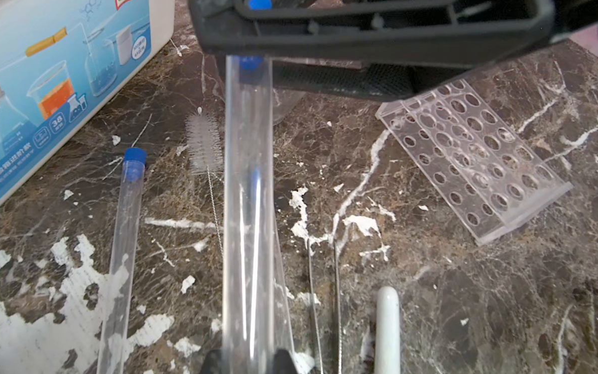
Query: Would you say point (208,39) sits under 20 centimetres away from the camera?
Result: yep
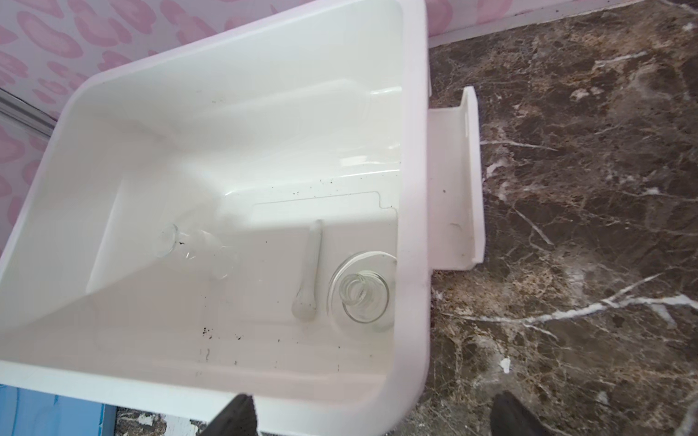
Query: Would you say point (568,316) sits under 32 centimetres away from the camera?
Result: yep
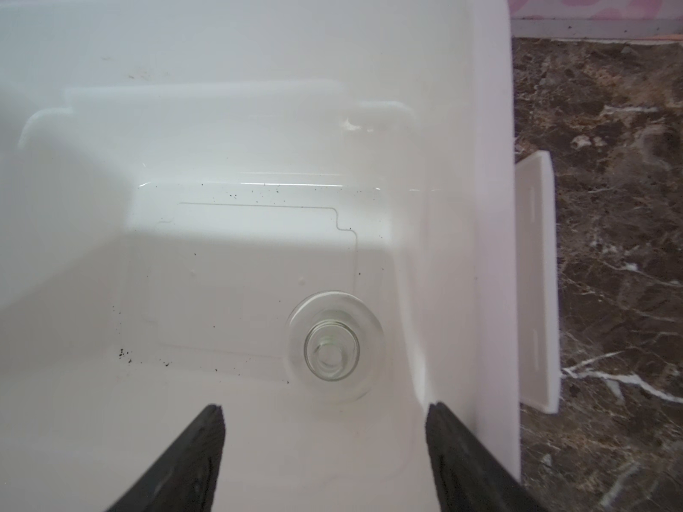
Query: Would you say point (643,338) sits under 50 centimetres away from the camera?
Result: yep
